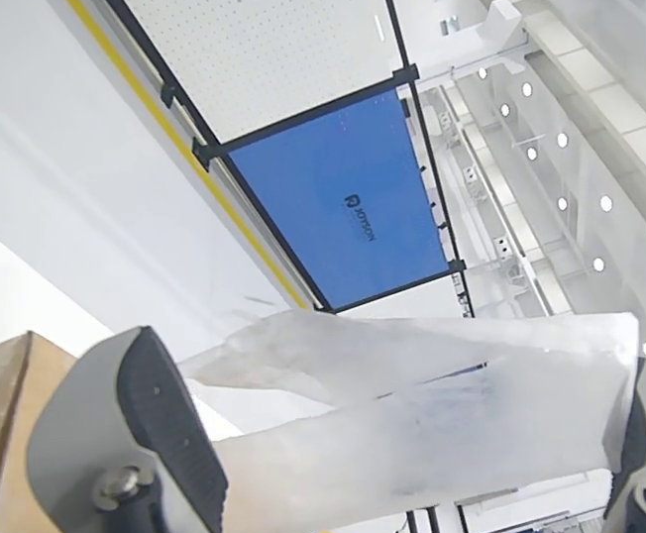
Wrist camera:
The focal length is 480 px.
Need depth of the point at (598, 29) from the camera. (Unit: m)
8.79
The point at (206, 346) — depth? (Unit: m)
1.99
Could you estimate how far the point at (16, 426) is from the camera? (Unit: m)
0.25
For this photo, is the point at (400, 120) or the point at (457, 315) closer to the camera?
point at (400, 120)
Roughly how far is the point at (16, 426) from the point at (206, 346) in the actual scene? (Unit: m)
1.78
